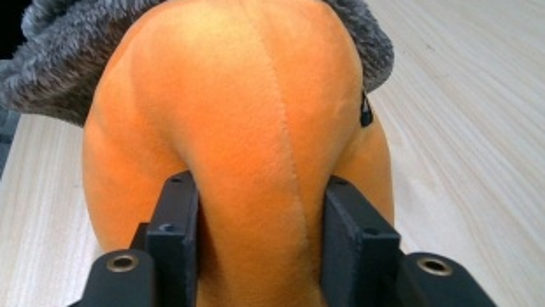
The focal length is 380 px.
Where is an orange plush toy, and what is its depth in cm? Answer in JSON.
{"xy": [232, 102], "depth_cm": 8.2}
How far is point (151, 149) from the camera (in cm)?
9.7
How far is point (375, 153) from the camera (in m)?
0.11
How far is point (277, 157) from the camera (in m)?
0.08
